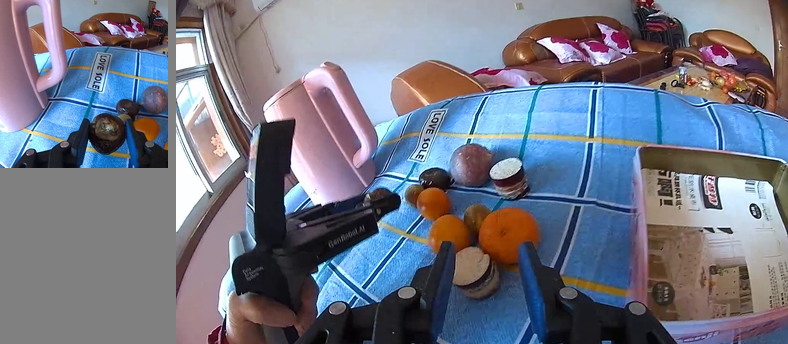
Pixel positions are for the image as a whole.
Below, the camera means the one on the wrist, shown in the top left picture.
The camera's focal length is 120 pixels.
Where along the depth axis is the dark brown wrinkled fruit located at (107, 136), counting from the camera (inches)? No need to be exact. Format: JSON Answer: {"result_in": 4}
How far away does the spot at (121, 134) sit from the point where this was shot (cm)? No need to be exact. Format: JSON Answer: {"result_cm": 10}
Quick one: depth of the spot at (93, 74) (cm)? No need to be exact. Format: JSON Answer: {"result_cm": 24}
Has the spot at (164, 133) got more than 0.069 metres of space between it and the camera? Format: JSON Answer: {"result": true}
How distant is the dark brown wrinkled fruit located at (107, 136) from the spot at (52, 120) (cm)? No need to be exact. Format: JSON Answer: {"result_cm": 12}
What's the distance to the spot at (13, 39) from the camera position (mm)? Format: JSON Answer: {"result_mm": 129}
